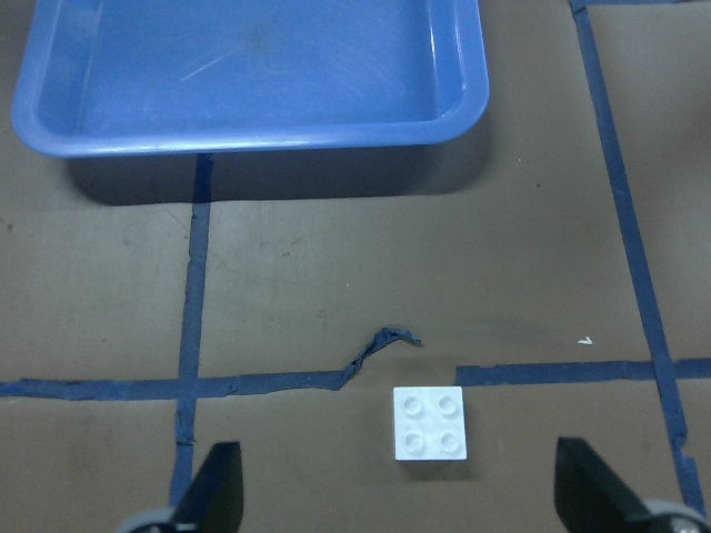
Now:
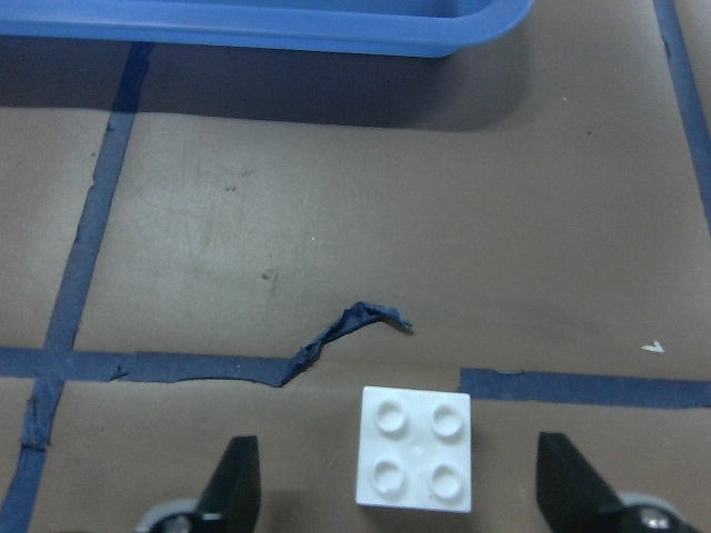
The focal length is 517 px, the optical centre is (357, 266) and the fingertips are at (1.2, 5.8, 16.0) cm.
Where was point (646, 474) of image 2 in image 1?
[582, 426]
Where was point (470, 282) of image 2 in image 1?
[458, 306]
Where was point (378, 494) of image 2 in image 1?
[408, 453]
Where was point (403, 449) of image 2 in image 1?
[422, 425]
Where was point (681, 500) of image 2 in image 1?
[608, 443]
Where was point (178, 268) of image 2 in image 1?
[258, 314]
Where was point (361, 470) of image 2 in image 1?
[397, 439]
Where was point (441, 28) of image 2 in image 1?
[423, 130]
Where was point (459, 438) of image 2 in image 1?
[456, 415]
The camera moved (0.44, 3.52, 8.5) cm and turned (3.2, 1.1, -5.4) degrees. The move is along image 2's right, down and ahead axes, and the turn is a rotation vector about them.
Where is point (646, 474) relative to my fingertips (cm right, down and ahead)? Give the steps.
In image 1: (582, 426)
Lens distortion: small
Without the rotation = (582, 426) rotated by (-3.2, -1.1, 5.4) degrees = (557, 477)
Parallax in x = 557 - 646 = -89 px
Pixels from centre = 557 - 357 = 200 px
Depth = (focal length * move right - pixels from centre * move ahead) / parallax = (517 * 0.44 - 200 * 8.5) / (-89) = (227.48 - 1700) / (-89) = -1472.52 / (-89) = 16.5 cm
Right of the camera = (x - centre x) * depth / focal length = (646 - 357) * 16.5 / 517 = 9.2 cm
Down from the camera = (y - centre y) * depth / focal length = (474 - 266) * 16.5 / 517 = 6.6 cm
From the fingertips = (right, down, depth) - fingertips = (9.2, 6.6, 16.5) - (1.2, 5.8, 16.0) = (8.0, 0.8, 0.5) cm
Between the fingers? no
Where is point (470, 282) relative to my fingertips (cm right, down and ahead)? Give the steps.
In image 1: (458, 306)
Lens distortion: small
Without the rotation = (458, 306) rotated by (-3.2, -1.1, 5.4) degrees = (443, 344)
Parallax in y = 344 - 282 = 62 px
Pixels from centre = 344 - 266 = 78 px
Depth = (focal length * move down - pixels from centre * move ahead) / parallax = (517 * 3.52 - 78 * 8.5) / 62 = (1819.84 - 663) / 62 = 1156.84 / 62 = 18.7 cm
Right of the camera = (x - centre x) * depth / focal length = (470 - 357) * 18.7 / 517 = 4.1 cm
Down from the camera = (y - centre y) * depth / focal length = (282 - 266) * 18.7 / 517 = 0.6 cm
From the fingertips = (right, down, depth) - fingertips = (4.1, 0.6, 18.7) - (1.2, 5.8, 16.0) = (2.9, -5.2, 2.7) cm
Between the fingers? no
